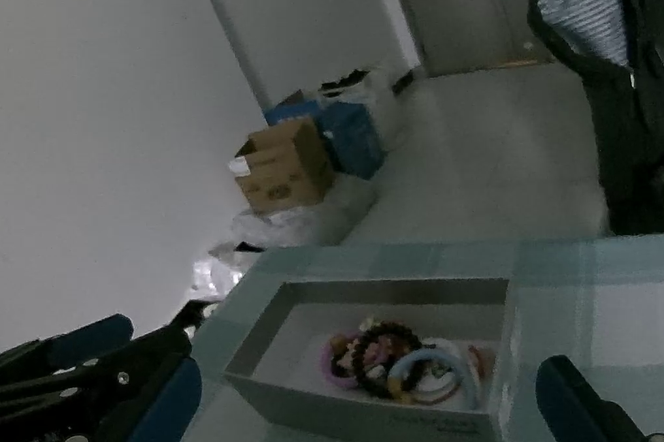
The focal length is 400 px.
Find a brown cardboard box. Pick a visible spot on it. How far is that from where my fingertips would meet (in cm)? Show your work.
Where the fingertips would meet: pixel (372, 351), depth ~ 12.9 cm
Brown cardboard box: pixel (281, 168), depth ~ 117.6 cm
Ahead = object depth - fingertip depth = 117.6 - 12.9 = 104.7 cm
Right of the fingertips ~ -26.4 cm
Down from the fingertips ~ -25.1 cm
Total distance = sqrt(ahead**2 + right**2 + down**2) = sqrt(104.7**2 + (-26.4)**2 + (-25.1)**2) = 110.9 cm
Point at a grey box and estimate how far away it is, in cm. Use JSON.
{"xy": [274, 369], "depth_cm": 29.3}
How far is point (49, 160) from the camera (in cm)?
76.6
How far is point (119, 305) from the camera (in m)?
0.954
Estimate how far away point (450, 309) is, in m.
0.267
